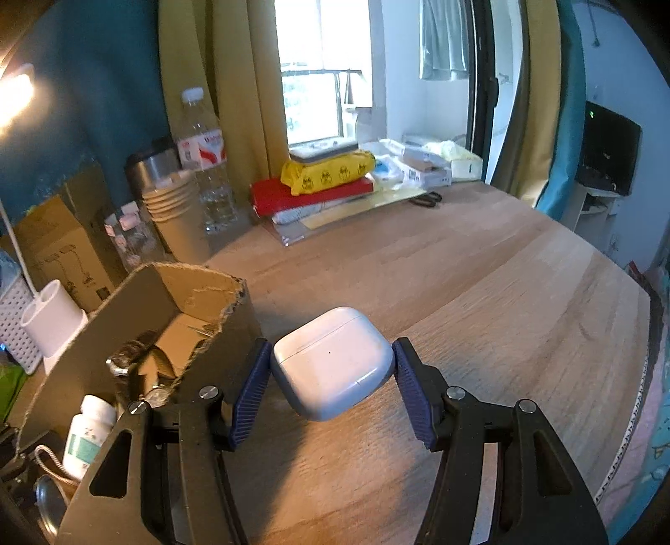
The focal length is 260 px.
- camera range to pixel (210, 220): 35 centimetres
- farther from lens, pixel (350, 95) or pixel (405, 304): pixel (350, 95)
- the table located at (482, 294) vs pixel (178, 244) closest: the table located at (482, 294)
- closer to camera (the white earbud case located at (333, 363) vs pixel (166, 215)): the white earbud case located at (333, 363)
